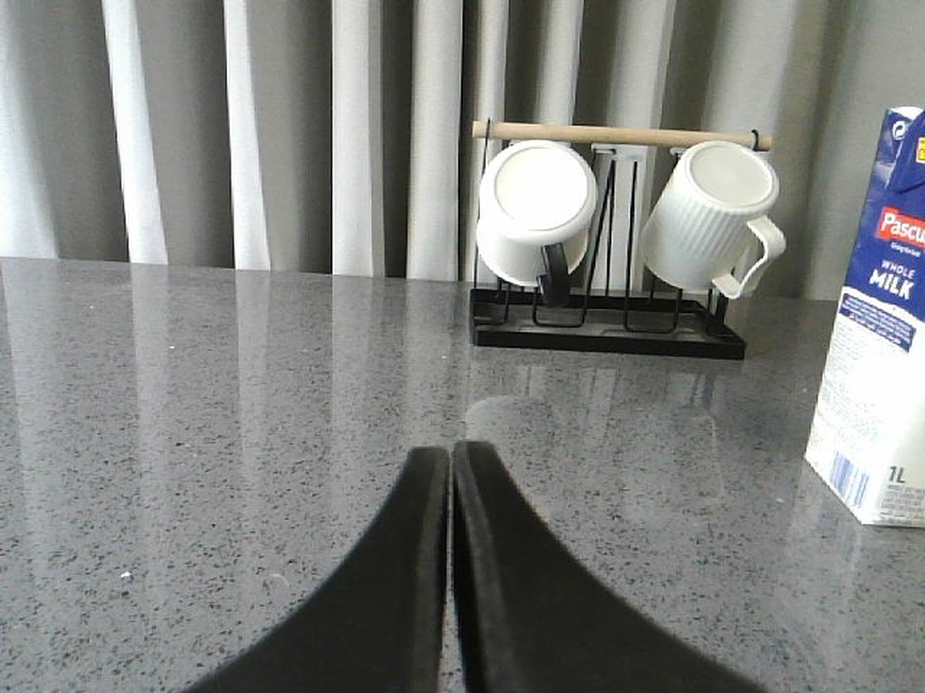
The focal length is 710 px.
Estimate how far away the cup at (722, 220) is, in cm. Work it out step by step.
Real span ~ 11.2 cm
Edges: (687, 288), (757, 156)
Span in pixels = sqrt((757 - 687)**2 + (288 - 156)**2) = 149 px
Depth = focal length * real span / span in pixels = 710 * 11.2 / 149 = 53.4 cm
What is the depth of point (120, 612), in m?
0.275
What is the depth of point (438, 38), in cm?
68.9
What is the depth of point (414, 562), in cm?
7.8
